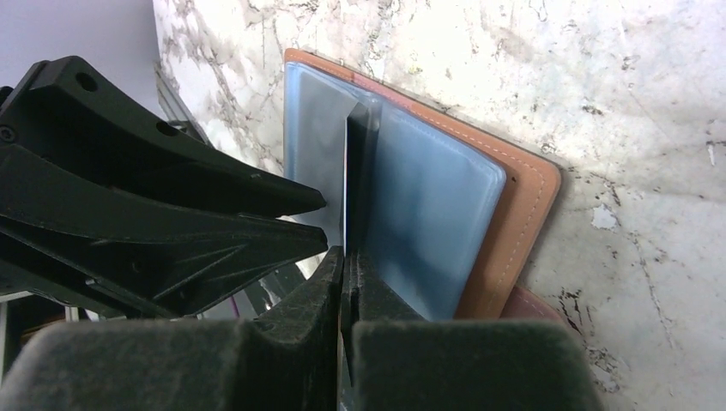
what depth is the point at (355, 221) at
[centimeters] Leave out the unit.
16.9

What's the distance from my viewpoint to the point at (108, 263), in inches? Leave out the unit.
5.6

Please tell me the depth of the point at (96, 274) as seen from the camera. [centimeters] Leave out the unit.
13.8

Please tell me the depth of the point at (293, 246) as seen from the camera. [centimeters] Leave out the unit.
17.2

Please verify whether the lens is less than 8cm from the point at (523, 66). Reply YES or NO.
NO

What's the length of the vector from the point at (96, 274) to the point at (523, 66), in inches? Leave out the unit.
6.4

